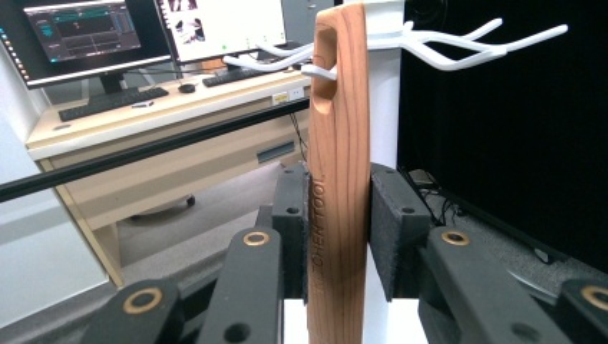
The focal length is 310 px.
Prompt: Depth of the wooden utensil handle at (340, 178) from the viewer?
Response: 9.0cm

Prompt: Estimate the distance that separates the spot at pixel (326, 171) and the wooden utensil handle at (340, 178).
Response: 0.5cm

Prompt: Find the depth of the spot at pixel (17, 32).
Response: 119.3cm

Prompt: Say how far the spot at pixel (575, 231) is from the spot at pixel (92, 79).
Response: 221.2cm

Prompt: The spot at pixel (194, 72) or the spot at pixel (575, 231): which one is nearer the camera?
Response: The spot at pixel (575, 231)

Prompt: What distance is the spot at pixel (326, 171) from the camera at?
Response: 9.0cm

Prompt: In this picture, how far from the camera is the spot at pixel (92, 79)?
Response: 163.8cm

